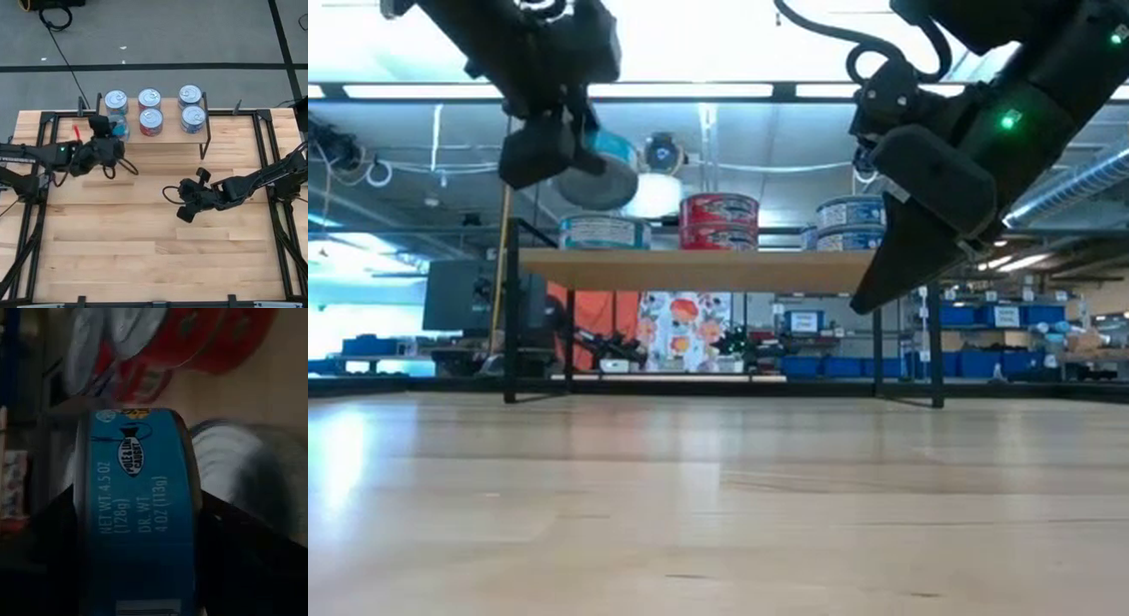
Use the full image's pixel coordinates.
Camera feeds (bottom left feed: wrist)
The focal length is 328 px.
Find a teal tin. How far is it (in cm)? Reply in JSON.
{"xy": [135, 510], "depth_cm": 8.0}
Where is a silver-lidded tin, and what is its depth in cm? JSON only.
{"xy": [263, 486], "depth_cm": 15.6}
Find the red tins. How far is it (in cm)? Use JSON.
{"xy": [193, 314], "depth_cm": 14.7}
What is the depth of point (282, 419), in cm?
16.1
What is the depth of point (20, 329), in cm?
354.2
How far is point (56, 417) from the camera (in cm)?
253.1
